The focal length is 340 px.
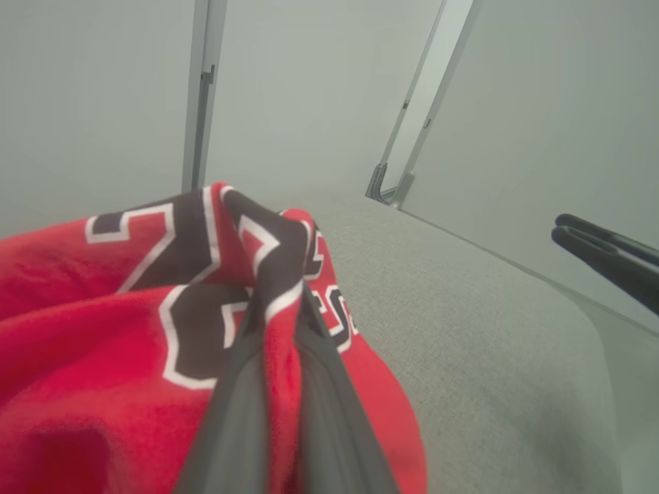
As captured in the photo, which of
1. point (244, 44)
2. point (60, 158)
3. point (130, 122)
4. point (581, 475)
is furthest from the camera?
point (244, 44)

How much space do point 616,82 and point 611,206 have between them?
0.37 metres

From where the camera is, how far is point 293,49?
780 mm

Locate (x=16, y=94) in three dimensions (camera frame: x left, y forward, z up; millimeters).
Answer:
(415, 391, 204)

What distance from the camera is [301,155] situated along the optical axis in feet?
3.34

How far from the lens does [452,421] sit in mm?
263

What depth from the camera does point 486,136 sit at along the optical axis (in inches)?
52.29

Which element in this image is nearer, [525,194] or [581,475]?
[581,475]

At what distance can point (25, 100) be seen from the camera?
40.3cm

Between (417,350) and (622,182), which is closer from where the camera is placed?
(417,350)

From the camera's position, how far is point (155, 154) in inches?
24.38

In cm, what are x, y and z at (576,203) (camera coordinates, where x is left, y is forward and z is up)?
(-84.6, 126.7, 15.1)

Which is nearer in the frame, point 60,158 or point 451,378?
point 451,378

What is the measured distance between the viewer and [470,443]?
9.94 inches

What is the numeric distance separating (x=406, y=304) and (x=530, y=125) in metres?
1.17

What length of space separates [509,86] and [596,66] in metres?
0.24

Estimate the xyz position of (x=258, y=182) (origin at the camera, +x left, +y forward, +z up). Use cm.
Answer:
(19.4, 91.8, 17.4)

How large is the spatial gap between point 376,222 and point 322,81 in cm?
55.5

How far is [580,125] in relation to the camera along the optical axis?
3.878 feet

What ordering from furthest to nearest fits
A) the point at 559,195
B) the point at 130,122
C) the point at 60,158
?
the point at 559,195, the point at 130,122, the point at 60,158

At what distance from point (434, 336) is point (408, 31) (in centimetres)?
116.6

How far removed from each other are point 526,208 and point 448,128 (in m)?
0.41

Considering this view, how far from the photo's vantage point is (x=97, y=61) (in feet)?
1.50
